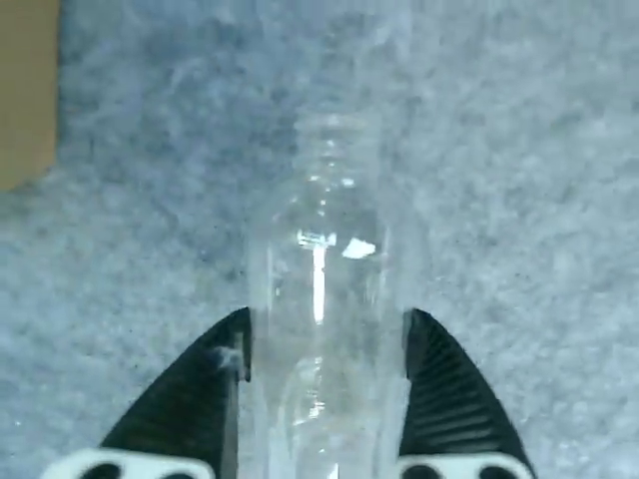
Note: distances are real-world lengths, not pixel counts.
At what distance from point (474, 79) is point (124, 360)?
13.0 cm

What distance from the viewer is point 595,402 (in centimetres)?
13.6

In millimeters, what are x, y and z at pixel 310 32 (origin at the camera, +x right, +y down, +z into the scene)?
(-5, -43, 94)

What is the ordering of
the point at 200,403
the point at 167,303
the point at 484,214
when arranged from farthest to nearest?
the point at 167,303, the point at 484,214, the point at 200,403

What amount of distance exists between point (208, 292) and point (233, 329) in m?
0.023

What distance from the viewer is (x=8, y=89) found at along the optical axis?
9.5cm

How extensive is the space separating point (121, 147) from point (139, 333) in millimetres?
59

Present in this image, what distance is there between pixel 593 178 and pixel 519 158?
0.70 inches

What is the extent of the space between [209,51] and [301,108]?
0.023 meters

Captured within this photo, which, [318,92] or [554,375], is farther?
[554,375]

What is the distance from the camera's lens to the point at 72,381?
0.150m

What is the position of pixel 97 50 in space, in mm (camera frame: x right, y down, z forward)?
(-51, -42, 99)

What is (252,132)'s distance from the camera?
10.5 centimetres

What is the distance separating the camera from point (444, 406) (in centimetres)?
9.0

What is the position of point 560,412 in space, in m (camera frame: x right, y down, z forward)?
(0.071, 0.053, 0.140)

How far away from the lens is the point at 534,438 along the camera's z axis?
0.479 feet

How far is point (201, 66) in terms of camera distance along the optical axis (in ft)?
0.324

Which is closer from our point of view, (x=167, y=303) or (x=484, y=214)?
(x=484, y=214)

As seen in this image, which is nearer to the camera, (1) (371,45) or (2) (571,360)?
(1) (371,45)

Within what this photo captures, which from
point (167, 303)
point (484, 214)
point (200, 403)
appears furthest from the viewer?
point (167, 303)

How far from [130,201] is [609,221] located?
0.118 m

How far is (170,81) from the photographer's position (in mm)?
101

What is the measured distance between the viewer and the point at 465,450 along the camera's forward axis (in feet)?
0.262
